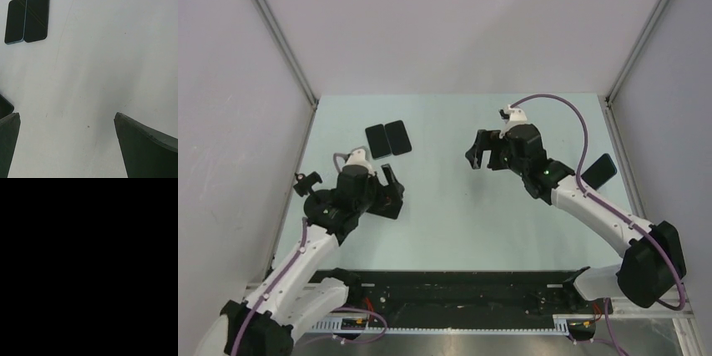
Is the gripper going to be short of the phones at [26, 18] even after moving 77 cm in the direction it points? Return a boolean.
false

